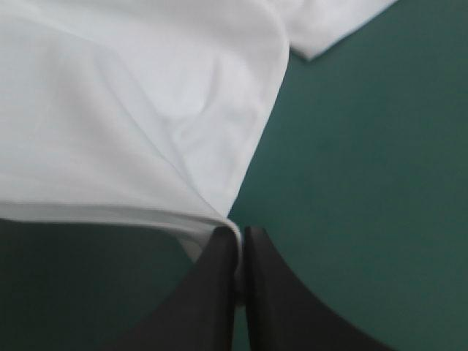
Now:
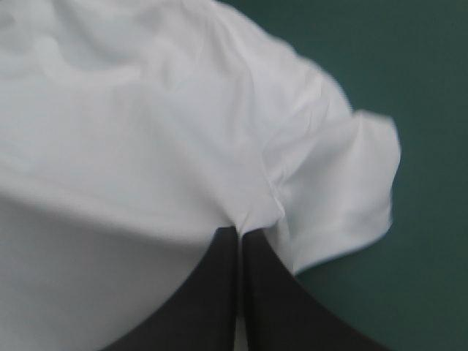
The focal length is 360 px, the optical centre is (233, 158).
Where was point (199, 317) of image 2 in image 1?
on the gripper
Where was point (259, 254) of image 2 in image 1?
on the gripper
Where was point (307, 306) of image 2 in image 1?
on the gripper
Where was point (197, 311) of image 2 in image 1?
on the gripper
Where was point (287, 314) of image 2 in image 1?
on the gripper
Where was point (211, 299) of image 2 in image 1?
on the gripper
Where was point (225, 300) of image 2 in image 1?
on the gripper
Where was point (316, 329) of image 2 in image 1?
on the gripper
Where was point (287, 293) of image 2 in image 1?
on the gripper
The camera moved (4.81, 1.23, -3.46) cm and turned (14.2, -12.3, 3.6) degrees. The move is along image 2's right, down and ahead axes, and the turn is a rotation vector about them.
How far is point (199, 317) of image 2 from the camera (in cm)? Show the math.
Same point in image 1: it moves with the camera, so can't triangulate
Depth by eye ≈ 7.0 cm
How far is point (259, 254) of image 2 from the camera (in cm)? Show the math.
Same point in image 1: it moves with the camera, so can't triangulate
Depth by eye ≈ 9.7 cm
